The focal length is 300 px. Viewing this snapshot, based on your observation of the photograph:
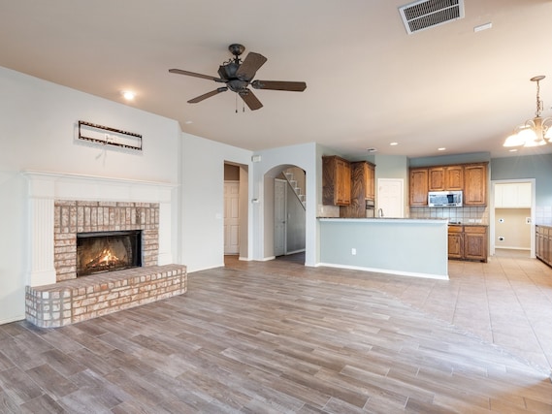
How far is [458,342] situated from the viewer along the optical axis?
112 inches

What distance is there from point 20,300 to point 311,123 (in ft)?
15.3

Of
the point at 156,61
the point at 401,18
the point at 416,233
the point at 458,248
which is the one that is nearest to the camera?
the point at 401,18

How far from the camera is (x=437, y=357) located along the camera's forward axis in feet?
8.35

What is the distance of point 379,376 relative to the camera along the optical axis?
7.31 ft

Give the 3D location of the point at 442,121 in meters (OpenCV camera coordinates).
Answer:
(2.77, -1.42, 5.09)

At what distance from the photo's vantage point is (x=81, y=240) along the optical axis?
3.81 m

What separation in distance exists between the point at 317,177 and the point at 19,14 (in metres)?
5.35

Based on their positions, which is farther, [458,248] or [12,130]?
[458,248]

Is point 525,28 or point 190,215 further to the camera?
point 190,215

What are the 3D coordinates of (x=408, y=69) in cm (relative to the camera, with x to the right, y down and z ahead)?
(141, -146, 324)

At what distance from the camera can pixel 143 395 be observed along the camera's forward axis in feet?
6.38

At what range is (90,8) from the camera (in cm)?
220

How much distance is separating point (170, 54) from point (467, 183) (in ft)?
25.4

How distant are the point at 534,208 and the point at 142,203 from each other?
9.48 meters

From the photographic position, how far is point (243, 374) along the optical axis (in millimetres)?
2211

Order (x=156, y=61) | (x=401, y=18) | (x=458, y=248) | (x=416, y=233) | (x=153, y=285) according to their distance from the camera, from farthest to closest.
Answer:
(x=458, y=248)
(x=416, y=233)
(x=153, y=285)
(x=156, y=61)
(x=401, y=18)

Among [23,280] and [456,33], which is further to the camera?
[23,280]

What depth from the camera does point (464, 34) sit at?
260cm

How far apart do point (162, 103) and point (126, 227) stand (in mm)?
1820

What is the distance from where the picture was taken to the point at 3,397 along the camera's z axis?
1.89 m

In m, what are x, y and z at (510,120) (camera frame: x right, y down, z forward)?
(3.87, -1.43, 5.10)

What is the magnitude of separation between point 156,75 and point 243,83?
123 centimetres
